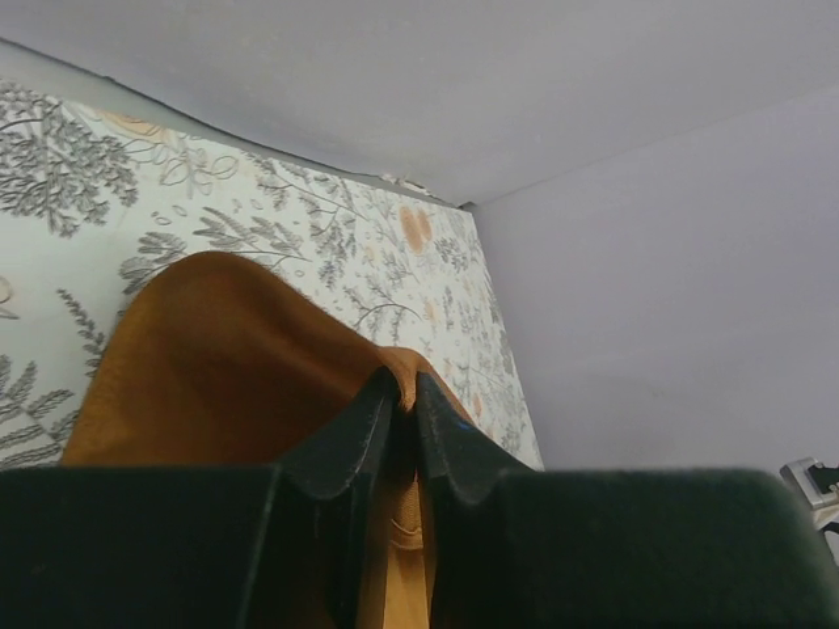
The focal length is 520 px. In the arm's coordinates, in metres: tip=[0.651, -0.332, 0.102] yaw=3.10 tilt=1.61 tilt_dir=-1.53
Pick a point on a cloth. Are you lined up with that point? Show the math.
Cloth: at (223, 370)
Spot straight below the gripper: (221, 436)
Error right in the image: about -0.022 m
Error up in the image: about 0.006 m
Image right, in the arm's axes = (cos(yaw), sin(yaw)) = (cos(3.10), sin(3.10)) = (-0.999, 0.042)
Image up, in the arm's axes = (-sin(yaw), cos(yaw)) = (-0.042, -0.999)
Move = error right * image right + error up * image up = -0.022 * (-0.999, 0.042) + 0.006 * (-0.042, -0.999) = (0.022, -0.007) m
Target = tip + move = (0.651, -0.332) + (0.022, -0.007) = (0.673, -0.339) m
Distance to move = sqrt(0.022^2 + (-0.007)^2) = 0.023 m
Lined up (within 0.02 m)? 0.023 >= 0.02, so no
